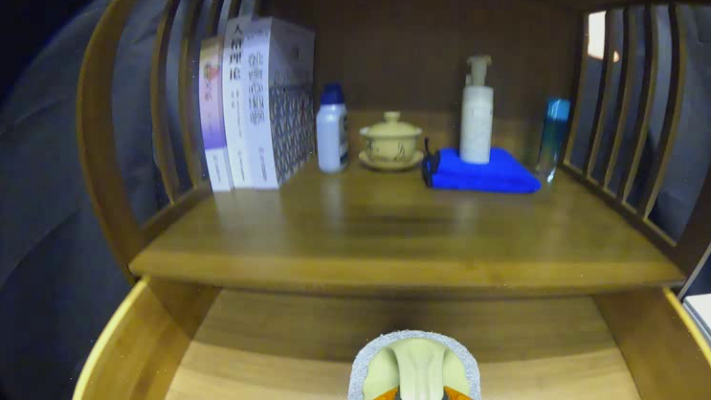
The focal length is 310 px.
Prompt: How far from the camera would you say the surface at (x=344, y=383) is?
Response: 23.6cm or so.

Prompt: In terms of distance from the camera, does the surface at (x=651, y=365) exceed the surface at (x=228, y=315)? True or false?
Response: False

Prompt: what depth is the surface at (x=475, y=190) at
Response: The camera is 35.5cm from the surface at (x=475, y=190).

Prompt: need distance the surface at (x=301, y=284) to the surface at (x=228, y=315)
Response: Roughly 18.3cm in a straight line.

